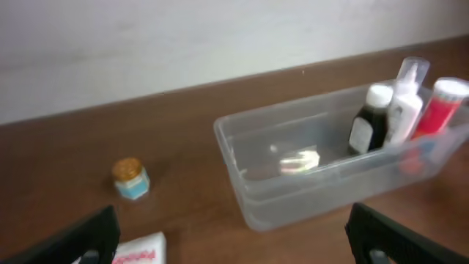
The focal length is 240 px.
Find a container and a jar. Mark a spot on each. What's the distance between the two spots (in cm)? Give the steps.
Container: pixel (266, 132), depth ≈ 36.1 cm
Jar: pixel (129, 172), depth ≈ 32.8 cm
Offset in the image plane ≈ 20.1 cm
Depth offset = 36.1 - 32.8 = 3.3 cm
Total distance = sqrt(offset in the image plane^2 + depth offset^2) = sqrt(20.1^2 + 3.3^2) = 20.4 cm
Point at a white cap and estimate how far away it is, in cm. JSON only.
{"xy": [379, 92], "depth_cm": 32.4}
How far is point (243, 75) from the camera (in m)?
0.657
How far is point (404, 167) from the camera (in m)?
0.301
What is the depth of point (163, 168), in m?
0.398
